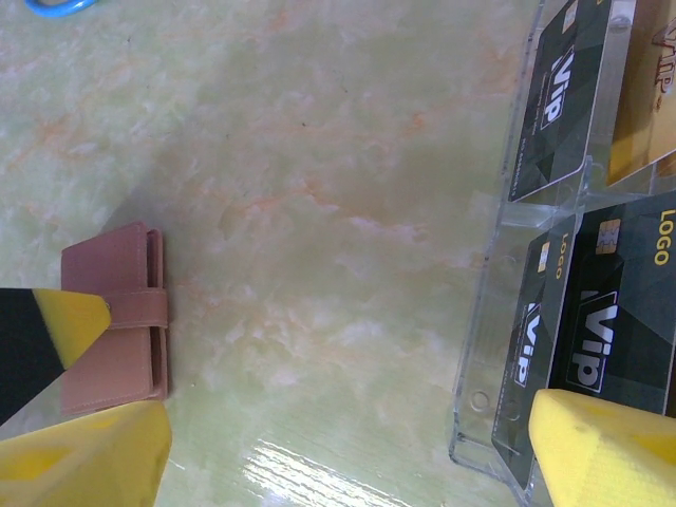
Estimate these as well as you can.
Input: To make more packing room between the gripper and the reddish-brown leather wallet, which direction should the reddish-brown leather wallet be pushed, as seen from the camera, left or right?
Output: Left
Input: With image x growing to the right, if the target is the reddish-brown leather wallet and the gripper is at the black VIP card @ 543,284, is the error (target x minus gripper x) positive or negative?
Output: Negative
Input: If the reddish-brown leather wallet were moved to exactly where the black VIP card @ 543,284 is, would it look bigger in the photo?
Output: Yes
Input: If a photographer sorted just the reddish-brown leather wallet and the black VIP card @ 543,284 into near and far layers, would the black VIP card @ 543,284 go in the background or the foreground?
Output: The foreground
